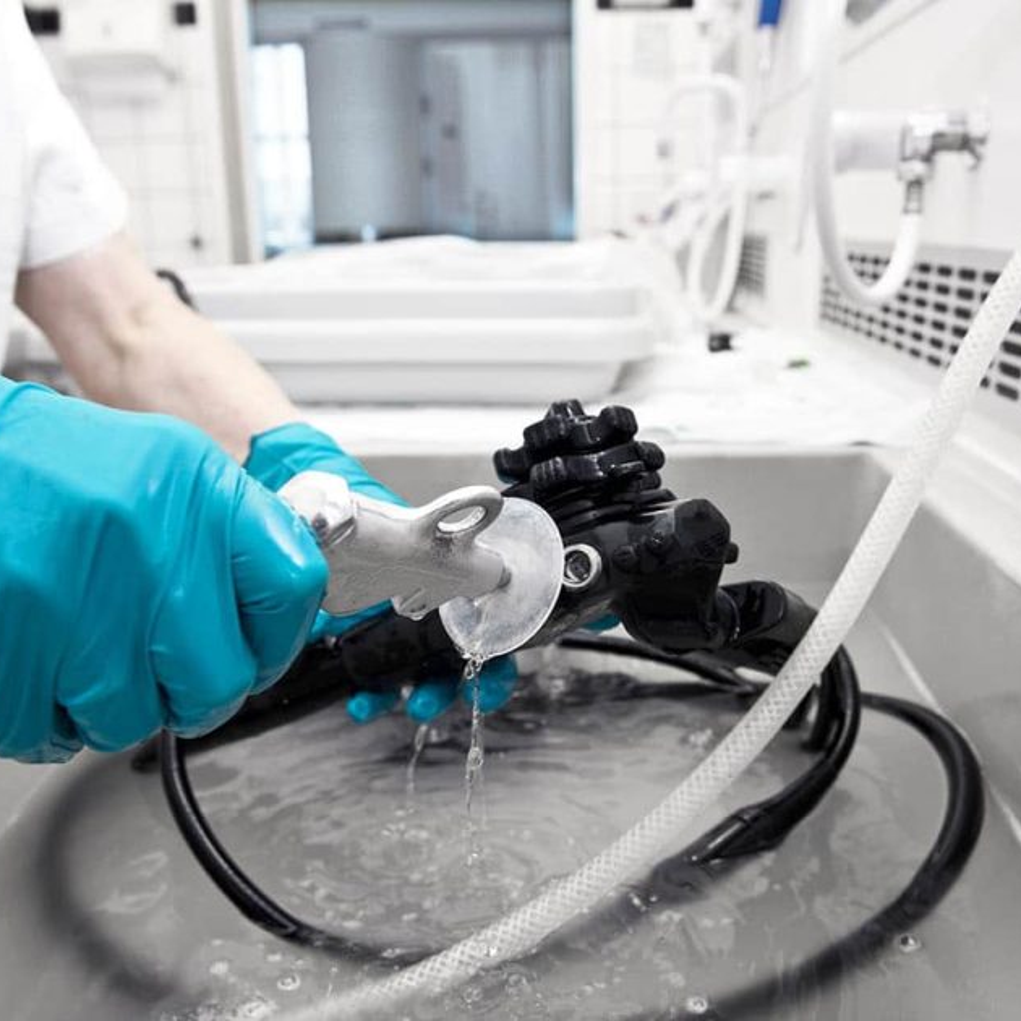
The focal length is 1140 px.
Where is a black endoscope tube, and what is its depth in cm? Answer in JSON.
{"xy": [694, 856], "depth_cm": 49.7}
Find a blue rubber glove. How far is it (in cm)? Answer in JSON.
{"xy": [329, 459], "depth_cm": 60.3}
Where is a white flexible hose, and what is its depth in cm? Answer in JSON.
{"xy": [717, 200], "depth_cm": 147.1}
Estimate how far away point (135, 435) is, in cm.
32.2
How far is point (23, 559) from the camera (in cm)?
30.4
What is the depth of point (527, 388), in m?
0.894
